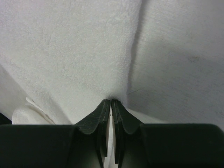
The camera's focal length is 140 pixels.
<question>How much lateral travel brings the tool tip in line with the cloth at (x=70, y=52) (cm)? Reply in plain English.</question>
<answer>Looks like 3.8cm to the left.</answer>
